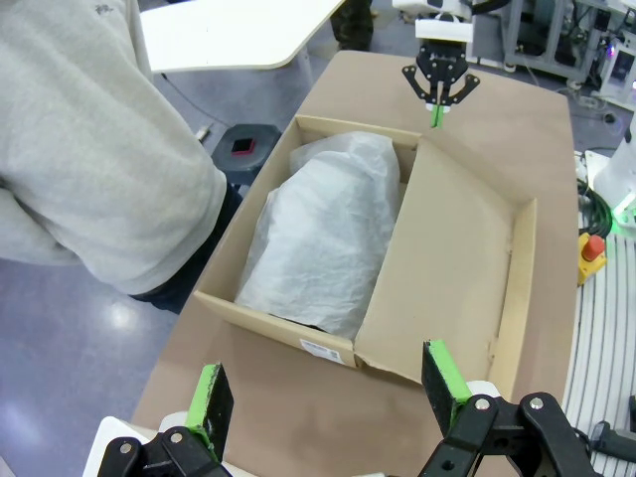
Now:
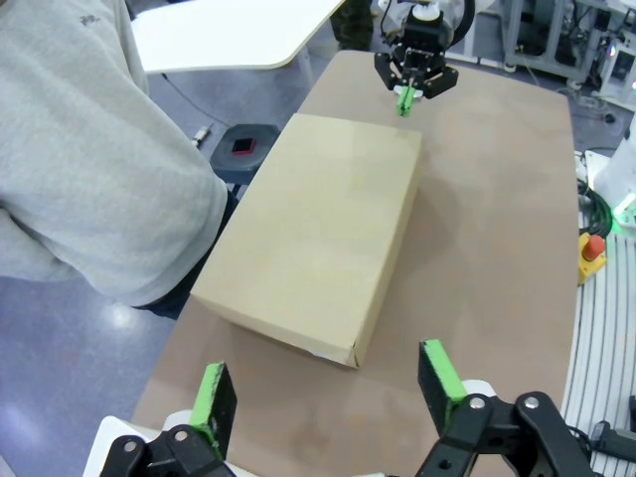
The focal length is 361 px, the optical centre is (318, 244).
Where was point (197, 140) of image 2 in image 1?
[198, 138]
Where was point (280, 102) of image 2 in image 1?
[280, 103]
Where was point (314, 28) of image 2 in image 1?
[314, 28]
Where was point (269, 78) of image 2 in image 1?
[269, 78]
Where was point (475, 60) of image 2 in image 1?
[475, 60]
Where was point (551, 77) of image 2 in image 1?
[550, 77]
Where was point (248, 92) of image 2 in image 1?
[248, 92]
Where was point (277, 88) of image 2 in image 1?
[277, 89]
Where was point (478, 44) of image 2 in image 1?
[478, 44]
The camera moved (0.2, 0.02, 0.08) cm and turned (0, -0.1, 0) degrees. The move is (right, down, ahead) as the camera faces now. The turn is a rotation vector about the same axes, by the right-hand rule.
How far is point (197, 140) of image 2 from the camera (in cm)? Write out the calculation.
Same point in image 1: (198, 138)
Lens distortion: too large to triangulate
Depth ≈ 207.1 cm
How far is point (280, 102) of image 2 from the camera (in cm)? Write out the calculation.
Same point in image 1: (280, 103)
Lens distortion: too large to triangulate
Depth ≈ 213.9 cm
